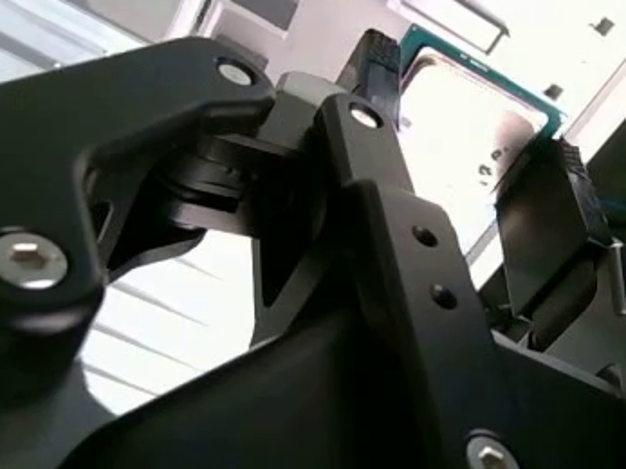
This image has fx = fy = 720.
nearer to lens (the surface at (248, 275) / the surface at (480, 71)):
the surface at (480, 71)
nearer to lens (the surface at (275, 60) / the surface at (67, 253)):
the surface at (67, 253)
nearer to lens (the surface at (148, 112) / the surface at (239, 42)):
the surface at (148, 112)
